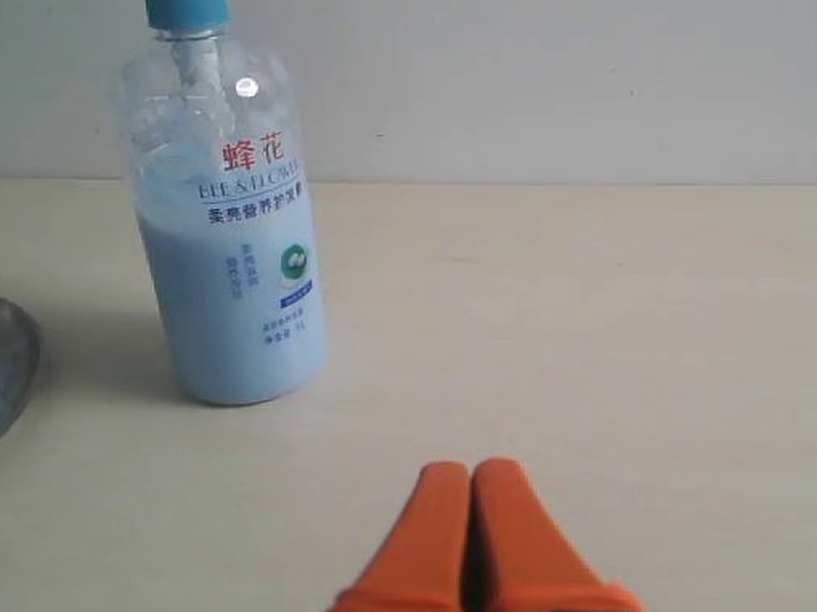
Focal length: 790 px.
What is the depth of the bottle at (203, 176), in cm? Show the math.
True size ≈ 7.9 cm
Opposite edges: (132, 189), (301, 159)
Size in the image = sqrt((301 - 132)^2 + (189 - 159)^2) = 172 px
Distance = focal length * true size / size in the image = 790 * 7.9 / 172 = 36.3 cm
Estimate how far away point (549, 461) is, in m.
0.388
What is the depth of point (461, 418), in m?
0.417
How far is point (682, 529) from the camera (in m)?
0.351
